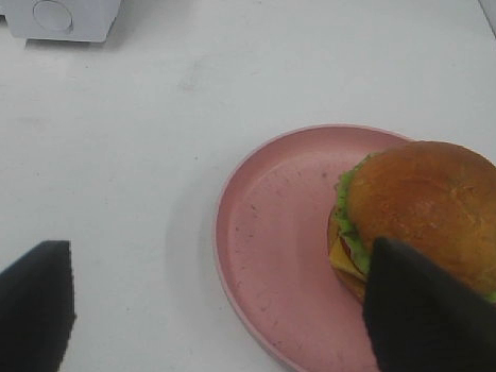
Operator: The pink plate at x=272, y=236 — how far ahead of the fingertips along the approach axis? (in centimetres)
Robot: Approximately 24.2 centimeters
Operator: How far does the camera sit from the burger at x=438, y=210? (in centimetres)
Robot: Approximately 29.7 centimeters
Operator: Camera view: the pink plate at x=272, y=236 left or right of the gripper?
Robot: Right
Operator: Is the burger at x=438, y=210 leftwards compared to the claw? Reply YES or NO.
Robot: NO
